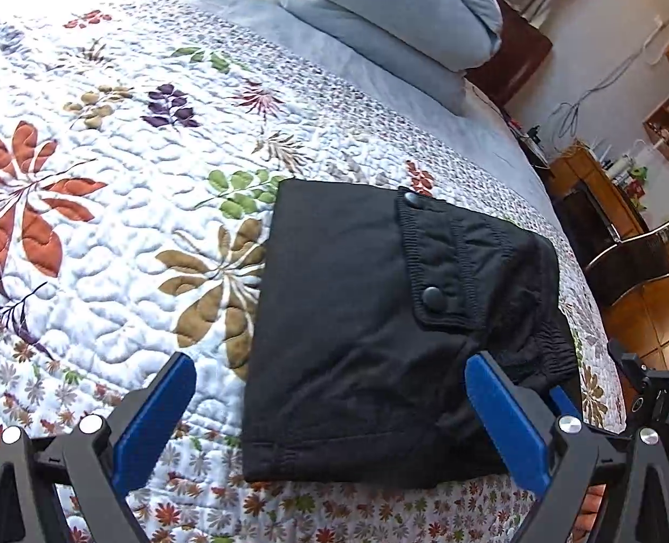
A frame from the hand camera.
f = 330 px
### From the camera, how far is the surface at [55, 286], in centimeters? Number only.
14.9

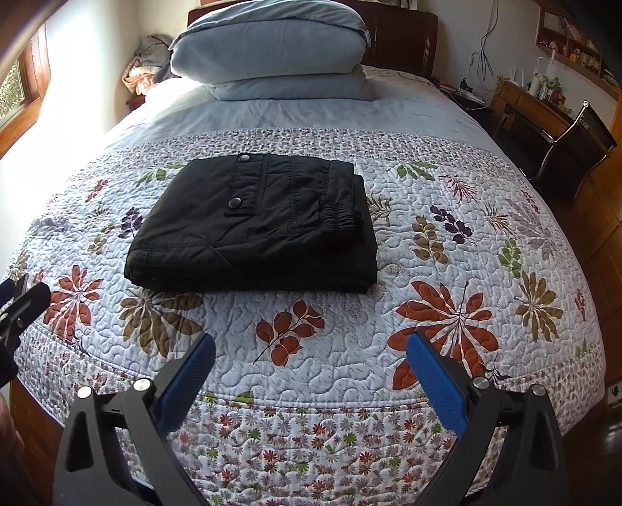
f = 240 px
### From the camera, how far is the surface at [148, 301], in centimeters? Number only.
28.6

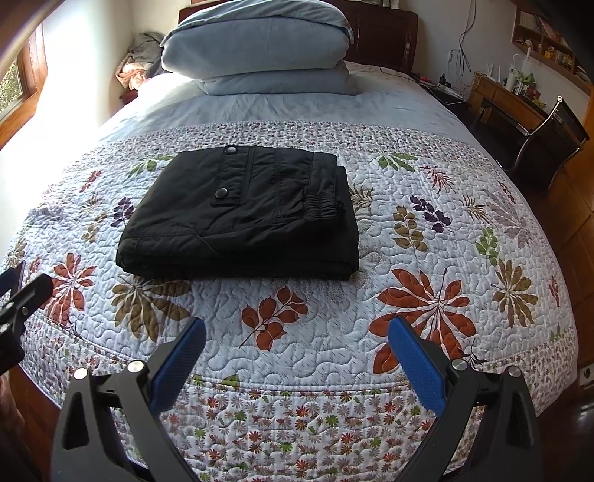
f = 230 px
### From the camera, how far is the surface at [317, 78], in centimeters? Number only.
66.8

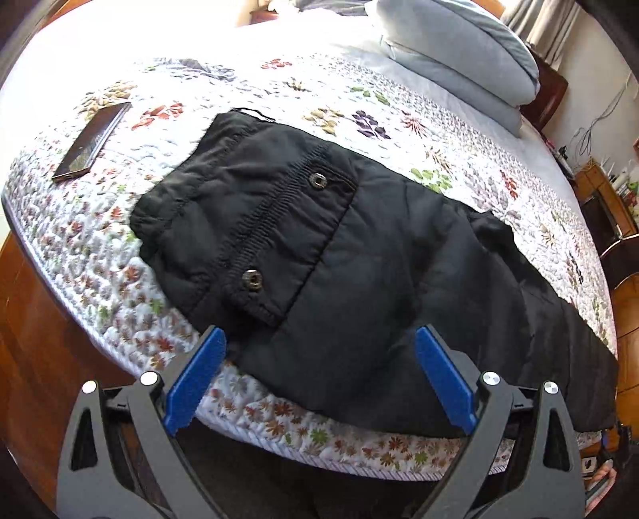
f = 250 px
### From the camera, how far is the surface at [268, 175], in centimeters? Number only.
16.2

